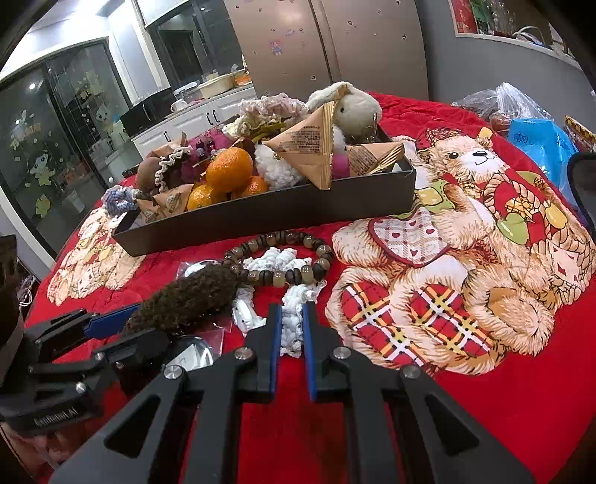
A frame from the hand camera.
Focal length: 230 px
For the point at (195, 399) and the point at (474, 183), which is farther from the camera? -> The point at (474, 183)
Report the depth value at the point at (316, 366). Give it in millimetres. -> Around 74mm
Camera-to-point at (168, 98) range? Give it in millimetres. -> Around 1471mm
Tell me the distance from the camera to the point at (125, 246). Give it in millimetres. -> Around 220mm
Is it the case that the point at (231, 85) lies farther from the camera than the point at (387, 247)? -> Yes
